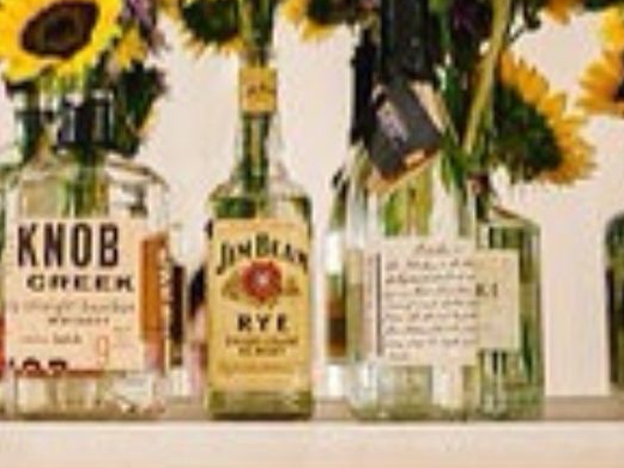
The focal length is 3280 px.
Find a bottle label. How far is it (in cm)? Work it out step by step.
Position in the image: (259, 305)
Endpoints: (259, 219), (259, 390)
Size in the image = 390 - 219 = 171 px
Actual size ≈ 11.0 cm
Distance = focal length × actual size / size in the image = 3280 × 11.0 / 171 = 211.0 cm
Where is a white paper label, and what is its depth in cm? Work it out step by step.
Position in the image: (74, 295)
Endpoints: (70, 371), (82, 219)
Size in the image = √((82 - 70)² + (371 - 219)²) = 152 px
Actual size ≈ 9.7 cm
Distance = focal length × actual size / size in the image = 3280 × 9.7 / 152 = 209.3 cm
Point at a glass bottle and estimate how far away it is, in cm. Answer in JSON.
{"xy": [409, 231], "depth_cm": 207.4}
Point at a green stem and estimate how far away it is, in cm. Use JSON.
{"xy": [495, 38], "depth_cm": 218.1}
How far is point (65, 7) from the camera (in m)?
2.128
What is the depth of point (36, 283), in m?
2.087
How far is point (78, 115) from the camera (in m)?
2.175
